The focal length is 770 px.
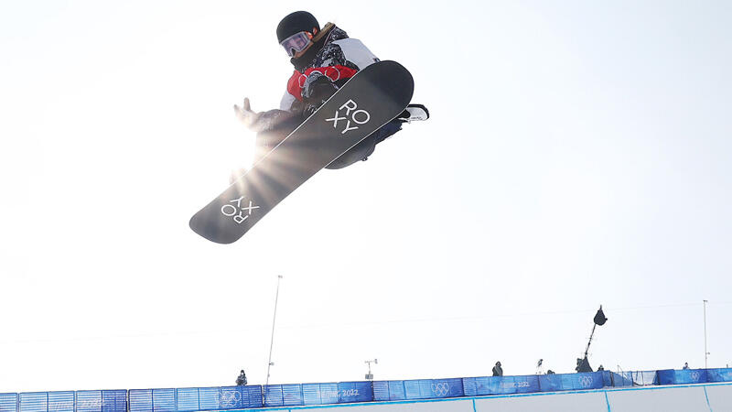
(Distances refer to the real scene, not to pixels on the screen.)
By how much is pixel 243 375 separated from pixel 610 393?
9641 mm

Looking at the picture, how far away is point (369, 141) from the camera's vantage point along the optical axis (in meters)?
5.78

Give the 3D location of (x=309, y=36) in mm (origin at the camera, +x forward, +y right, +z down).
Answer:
(5379, -394, -1188)

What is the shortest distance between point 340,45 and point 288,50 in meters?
0.37

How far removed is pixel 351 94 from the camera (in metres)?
5.35

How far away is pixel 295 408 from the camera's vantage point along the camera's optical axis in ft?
48.2

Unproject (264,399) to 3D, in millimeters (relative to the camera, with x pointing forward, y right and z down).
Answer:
(19516, -2568, 4915)

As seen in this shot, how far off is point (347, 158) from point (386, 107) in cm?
70

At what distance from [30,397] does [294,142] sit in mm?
13125

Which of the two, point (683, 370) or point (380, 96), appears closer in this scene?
point (380, 96)

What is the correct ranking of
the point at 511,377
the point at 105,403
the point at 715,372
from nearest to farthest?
the point at 105,403, the point at 511,377, the point at 715,372

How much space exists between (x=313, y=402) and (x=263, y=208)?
48.3 ft

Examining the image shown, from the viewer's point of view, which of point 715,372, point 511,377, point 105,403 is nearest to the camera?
point 105,403

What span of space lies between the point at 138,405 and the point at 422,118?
544 inches

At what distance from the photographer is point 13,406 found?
1603 cm

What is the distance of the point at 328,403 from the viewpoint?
20078mm

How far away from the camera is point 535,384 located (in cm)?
2511

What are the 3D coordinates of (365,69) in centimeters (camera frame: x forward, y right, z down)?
(525, 0, -94)

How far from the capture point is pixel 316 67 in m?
5.49

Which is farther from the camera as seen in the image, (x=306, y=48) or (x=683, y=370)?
(x=683, y=370)

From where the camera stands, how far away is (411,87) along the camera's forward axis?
5293 millimetres

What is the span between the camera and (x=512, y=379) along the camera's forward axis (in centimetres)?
2455

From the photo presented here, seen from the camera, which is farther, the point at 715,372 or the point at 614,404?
the point at 715,372
